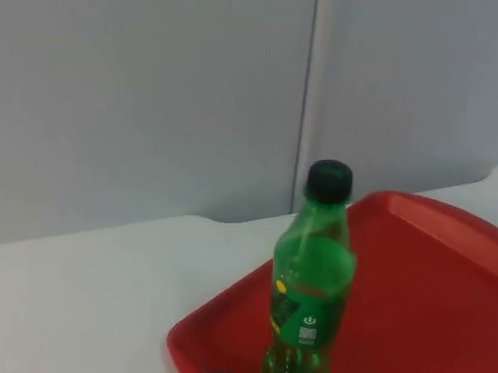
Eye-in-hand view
Looking at the picture, what's the actual width of the black cap at 329,182? Tell me briefly.
The black cap at 329,182: about 2.8 cm.

The red tray or the bottle at 313,257: which one is nearer the camera? Tell me briefly.
The bottle, by the look of it.

